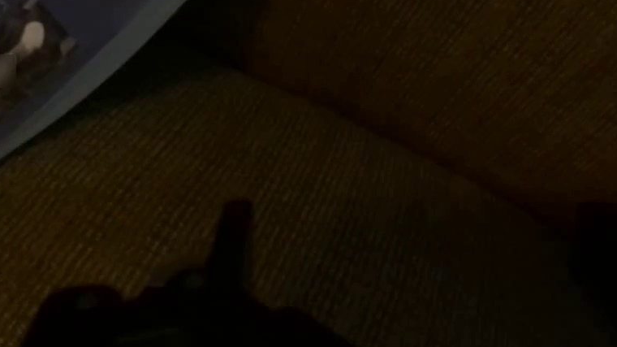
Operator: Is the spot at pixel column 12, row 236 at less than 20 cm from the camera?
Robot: Nope.
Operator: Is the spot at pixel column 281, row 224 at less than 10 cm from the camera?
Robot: Nope.
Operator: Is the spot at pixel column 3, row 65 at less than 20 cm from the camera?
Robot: Nope.
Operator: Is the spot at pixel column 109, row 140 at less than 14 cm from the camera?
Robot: Nope.
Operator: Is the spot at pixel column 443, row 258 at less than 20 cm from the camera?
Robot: Nope.
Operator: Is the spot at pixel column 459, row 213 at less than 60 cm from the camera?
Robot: Yep.
